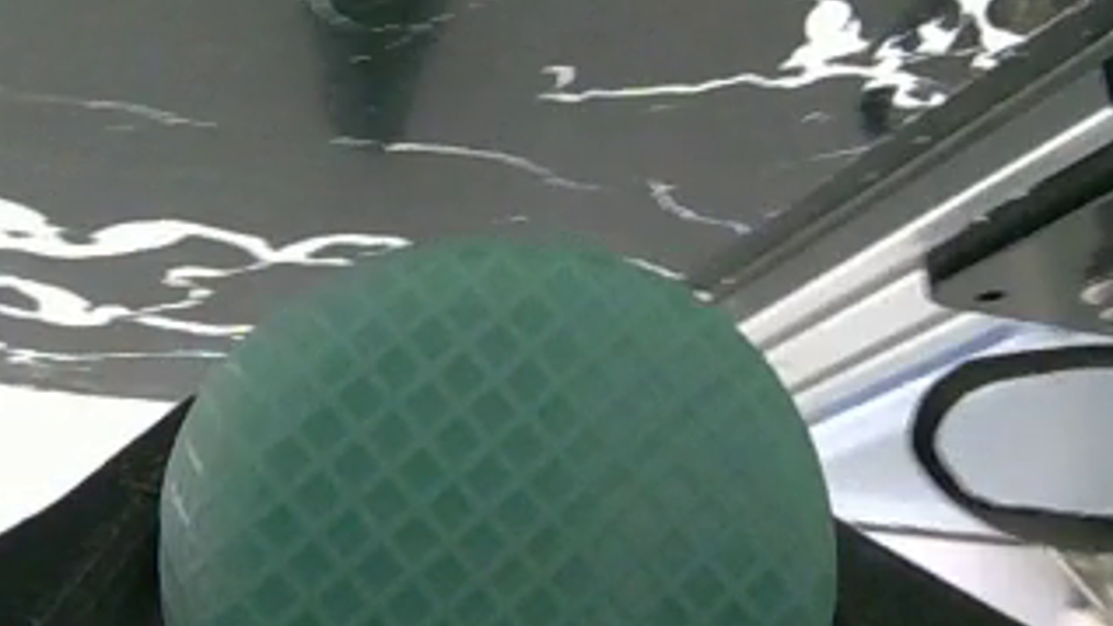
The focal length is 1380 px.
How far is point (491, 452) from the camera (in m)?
0.092
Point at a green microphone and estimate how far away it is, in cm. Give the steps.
Pixel: (502, 557)
Edge pixels: (162, 570), (834, 570)
Size in pixels = 834 - 162 = 672 px
True size ~ 4.5 cm
Distance from the camera = focal length * true size / size in pixels = 1380 * 4.5 / 672 = 9.2 cm
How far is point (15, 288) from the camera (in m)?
0.308
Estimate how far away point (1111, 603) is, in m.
0.535
